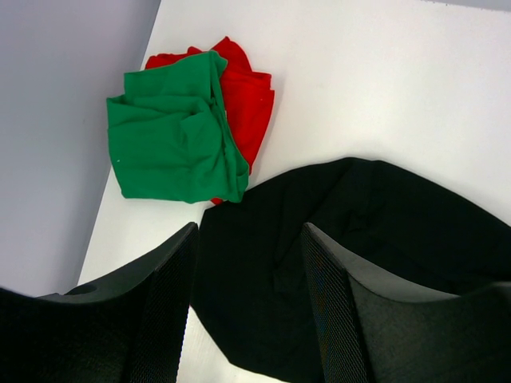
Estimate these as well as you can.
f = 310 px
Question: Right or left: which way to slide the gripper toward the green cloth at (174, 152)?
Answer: Left.

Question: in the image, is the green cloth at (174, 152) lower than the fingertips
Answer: No.

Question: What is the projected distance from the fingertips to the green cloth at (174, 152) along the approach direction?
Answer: About 27.7 centimeters.

